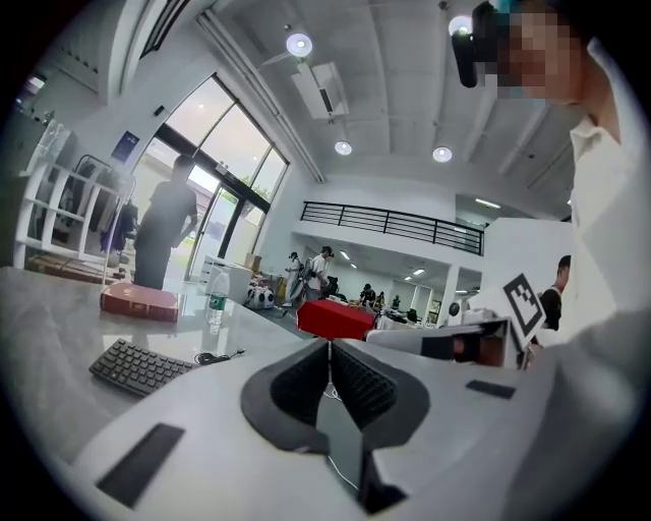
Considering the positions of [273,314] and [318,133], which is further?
[318,133]

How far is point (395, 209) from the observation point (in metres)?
4.207

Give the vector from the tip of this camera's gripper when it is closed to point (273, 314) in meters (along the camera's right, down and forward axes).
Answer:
(-1.086, 1.088, 2.858)

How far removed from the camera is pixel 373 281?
226.95 inches

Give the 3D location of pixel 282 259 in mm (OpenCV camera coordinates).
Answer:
(-1420, 21, 4925)

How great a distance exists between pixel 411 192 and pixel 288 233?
4.099 m

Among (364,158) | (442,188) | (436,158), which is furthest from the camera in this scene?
(364,158)

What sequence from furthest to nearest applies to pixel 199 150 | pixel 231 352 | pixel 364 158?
pixel 364 158 → pixel 199 150 → pixel 231 352

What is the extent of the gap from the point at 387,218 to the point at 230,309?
4.450 m

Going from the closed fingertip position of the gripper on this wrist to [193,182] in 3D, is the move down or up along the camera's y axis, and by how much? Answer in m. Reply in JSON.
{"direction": "up", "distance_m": 1.674}

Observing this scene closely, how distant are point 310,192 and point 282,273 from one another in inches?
120.07

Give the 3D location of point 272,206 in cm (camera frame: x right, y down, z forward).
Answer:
(-161.1, -160.4, 435.7)

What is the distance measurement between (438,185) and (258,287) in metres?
5.768

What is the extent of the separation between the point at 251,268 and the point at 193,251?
1.414 meters

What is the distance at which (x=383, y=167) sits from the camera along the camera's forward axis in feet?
14.980

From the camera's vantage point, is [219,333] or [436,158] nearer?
[219,333]

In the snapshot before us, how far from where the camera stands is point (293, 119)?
341.1 cm

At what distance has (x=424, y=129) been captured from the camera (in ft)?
9.742

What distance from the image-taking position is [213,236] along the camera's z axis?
3149 mm

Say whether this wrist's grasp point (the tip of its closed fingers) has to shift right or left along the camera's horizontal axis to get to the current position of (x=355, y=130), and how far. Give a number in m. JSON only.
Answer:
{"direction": "right", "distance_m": 0.865}

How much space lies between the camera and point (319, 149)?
15.548 ft

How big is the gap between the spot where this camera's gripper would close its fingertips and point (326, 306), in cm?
151.6

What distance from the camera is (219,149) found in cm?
263.1

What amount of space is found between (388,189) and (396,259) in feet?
7.265

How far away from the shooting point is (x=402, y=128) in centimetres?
321.8

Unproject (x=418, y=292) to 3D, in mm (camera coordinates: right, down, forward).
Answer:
(3583, 1286, 5368)

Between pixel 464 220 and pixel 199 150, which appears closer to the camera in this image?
pixel 199 150
